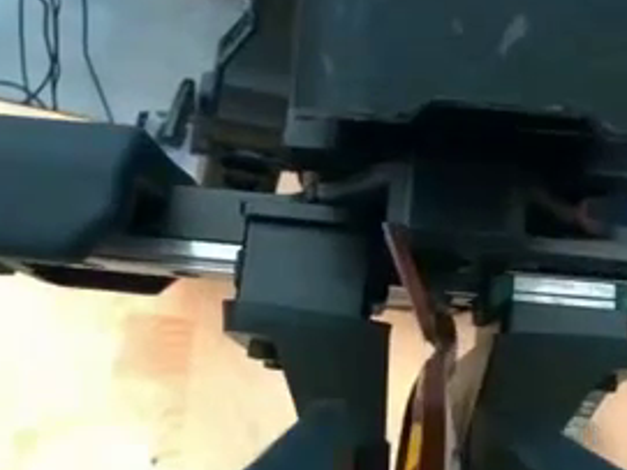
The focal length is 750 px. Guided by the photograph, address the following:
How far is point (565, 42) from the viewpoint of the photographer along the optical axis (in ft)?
0.27

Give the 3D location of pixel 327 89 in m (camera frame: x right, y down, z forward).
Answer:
(0.002, -0.016, 0.088)

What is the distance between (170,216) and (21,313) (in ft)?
1.21

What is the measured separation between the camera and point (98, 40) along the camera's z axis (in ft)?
8.63

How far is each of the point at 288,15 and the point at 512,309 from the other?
0.38 meters

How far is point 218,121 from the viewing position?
50.3cm

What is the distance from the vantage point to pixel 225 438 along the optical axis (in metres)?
0.44

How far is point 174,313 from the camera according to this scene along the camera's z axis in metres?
0.51

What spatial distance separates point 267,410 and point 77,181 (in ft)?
1.16

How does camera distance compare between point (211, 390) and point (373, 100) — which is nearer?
point (373, 100)

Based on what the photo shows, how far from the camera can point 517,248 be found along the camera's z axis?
128 mm

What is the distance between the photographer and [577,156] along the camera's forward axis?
11.8 cm

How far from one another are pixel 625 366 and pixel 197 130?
429 millimetres

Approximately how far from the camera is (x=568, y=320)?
0.12 m

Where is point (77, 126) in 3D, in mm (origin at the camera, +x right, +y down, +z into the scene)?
(-41, -19, 135)

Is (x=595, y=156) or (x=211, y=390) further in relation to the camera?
(x=211, y=390)

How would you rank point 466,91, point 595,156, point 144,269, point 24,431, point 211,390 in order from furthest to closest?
point 211,390, point 24,431, point 144,269, point 595,156, point 466,91

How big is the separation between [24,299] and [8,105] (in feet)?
0.90

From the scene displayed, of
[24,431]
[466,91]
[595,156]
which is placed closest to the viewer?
[466,91]

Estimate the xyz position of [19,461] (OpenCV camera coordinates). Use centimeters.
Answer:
(-15.5, 12.0, 39.0)

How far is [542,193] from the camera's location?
5.01 inches

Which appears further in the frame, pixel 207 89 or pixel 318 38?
pixel 207 89

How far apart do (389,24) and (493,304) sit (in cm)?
6.4
